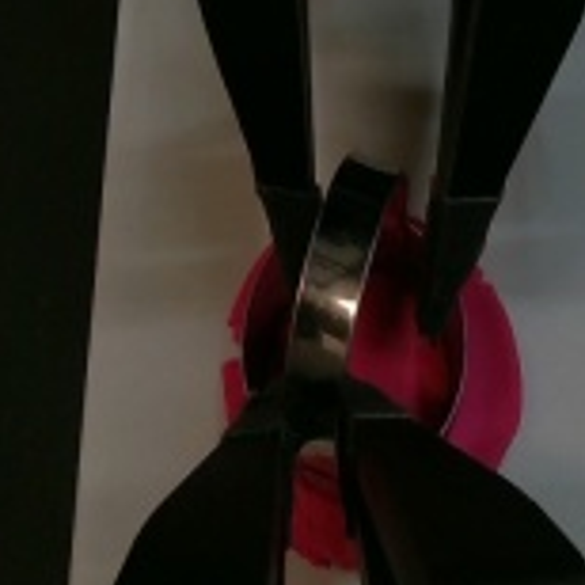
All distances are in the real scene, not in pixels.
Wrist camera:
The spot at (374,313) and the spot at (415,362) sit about 1.4 cm from each other.
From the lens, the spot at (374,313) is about 15.5 cm away.
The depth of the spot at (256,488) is 9.6 cm.
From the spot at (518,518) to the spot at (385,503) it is 2.1 cm.
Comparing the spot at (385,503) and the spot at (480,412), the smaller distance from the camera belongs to the spot at (385,503).
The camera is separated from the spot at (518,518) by 8.3 cm.
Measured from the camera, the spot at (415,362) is 15.3 cm away.
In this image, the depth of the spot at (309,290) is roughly 12.2 cm.
